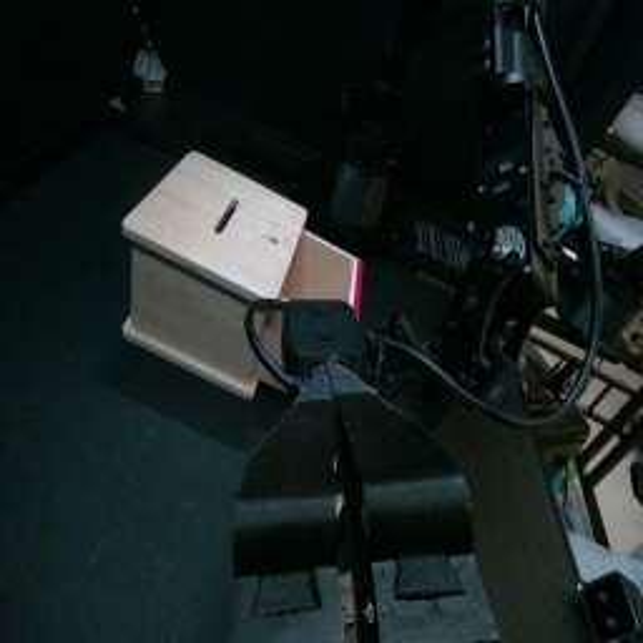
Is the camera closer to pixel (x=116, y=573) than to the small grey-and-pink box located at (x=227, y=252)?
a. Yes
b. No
a
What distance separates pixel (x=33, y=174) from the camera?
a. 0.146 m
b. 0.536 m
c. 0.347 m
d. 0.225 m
b
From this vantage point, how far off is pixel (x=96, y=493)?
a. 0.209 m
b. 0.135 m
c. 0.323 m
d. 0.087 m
c
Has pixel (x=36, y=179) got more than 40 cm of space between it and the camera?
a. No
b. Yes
b
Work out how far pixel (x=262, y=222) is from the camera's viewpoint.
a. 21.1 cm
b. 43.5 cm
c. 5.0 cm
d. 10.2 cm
b
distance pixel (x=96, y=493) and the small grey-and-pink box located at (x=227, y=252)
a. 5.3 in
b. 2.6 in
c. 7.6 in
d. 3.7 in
c
